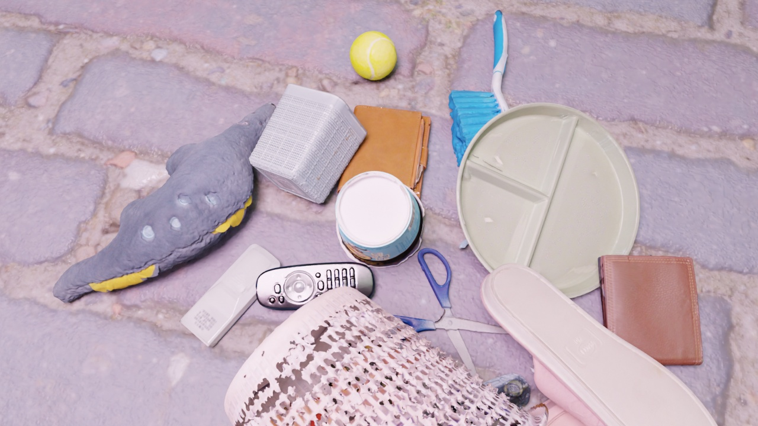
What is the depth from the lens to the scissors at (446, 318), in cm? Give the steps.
Edge pixels: (422, 270), (505, 332)
True size across the view ≈ 11.8 cm
Size in pixels = √((505 − 422)² + (332 − 270)²) = 104 px
Focal length ≈ 540 px
Distance = focal length × true size / size in pixels = 540 × 11.8 / 104 = 61.3 cm
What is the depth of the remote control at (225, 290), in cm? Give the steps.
Edge pixels: (270, 252), (194, 335)
True size across the view ≈ 13.1 cm
Size in pixels = √((270 − 194)² + (335 − 252)²) = 113 px
Distance = focal length × true size / size in pixels = 540 × 13.1 / 113 = 62.6 cm
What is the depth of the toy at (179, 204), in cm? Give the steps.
Edge pixels: (272, 103), (99, 291)
True size across the view ≈ 30.9 cm
Size in pixels = √((272 − 99)² + (291 − 103)²) = 255 px
Distance = focal length × true size / size in pixels = 540 × 30.9 / 255 = 65.4 cm
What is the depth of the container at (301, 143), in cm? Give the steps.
Edge pixels: (335, 95), (284, 191)
True size across the view ≈ 13.3 cm
Size in pixels = √((335 − 284)² + (191 − 95)²) = 109 px
Distance = focal length × true size / size in pixels = 540 × 13.3 / 109 = 65.9 cm
